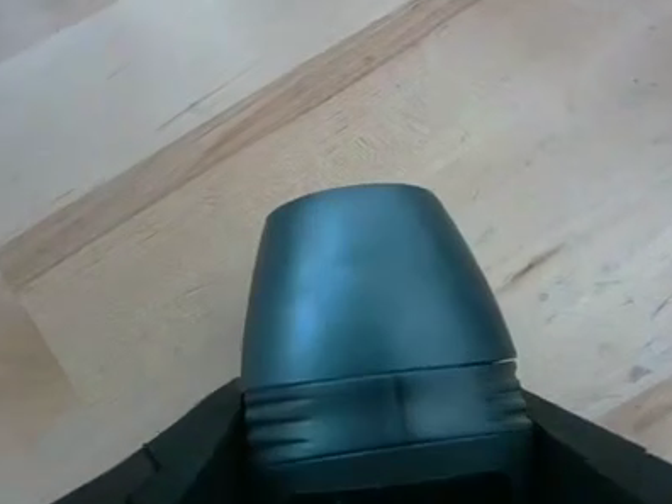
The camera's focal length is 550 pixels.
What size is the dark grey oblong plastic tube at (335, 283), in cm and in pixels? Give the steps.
Physical span ≈ 3.7 cm
Edge pixels: (251, 294), (477, 267)
Span in pixels = √((477 - 251)² + (294 - 267)²) = 228 px
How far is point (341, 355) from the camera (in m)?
0.079
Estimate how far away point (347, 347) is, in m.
0.079
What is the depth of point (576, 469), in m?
0.075
